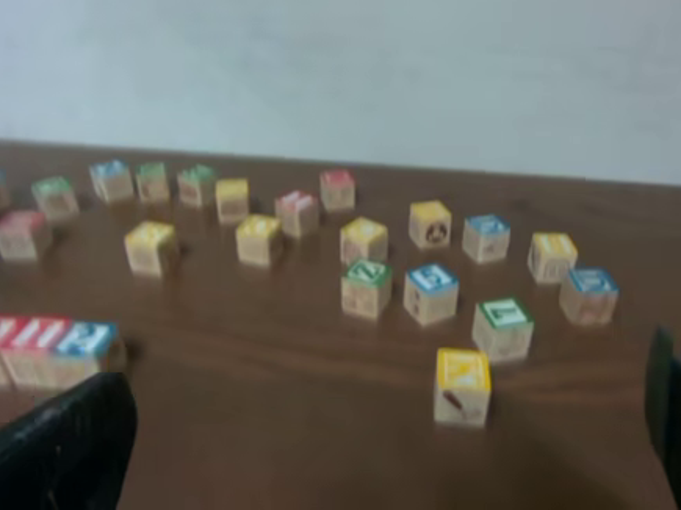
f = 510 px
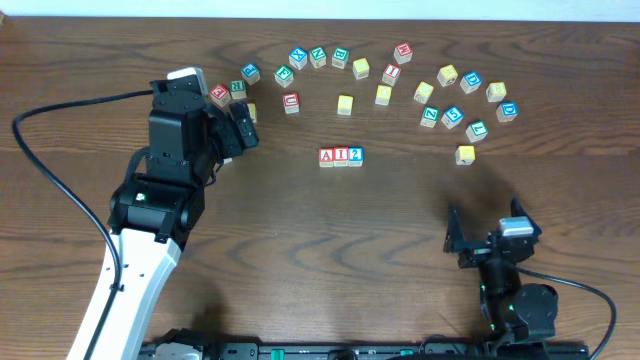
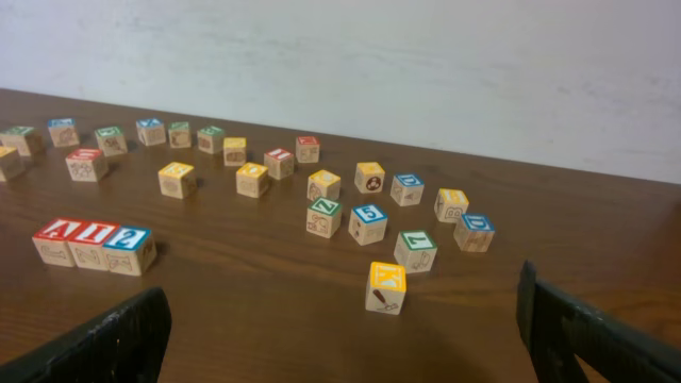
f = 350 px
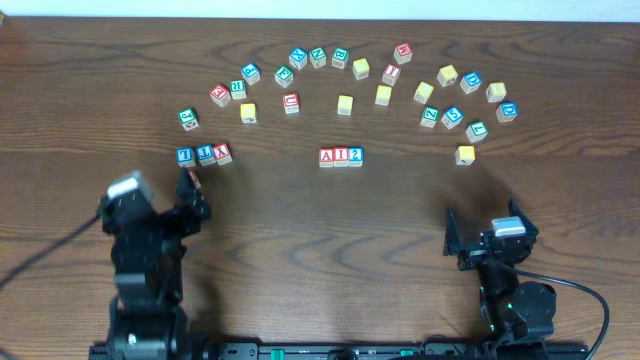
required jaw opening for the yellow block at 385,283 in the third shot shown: 3.2 cm
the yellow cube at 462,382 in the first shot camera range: 29.0 cm
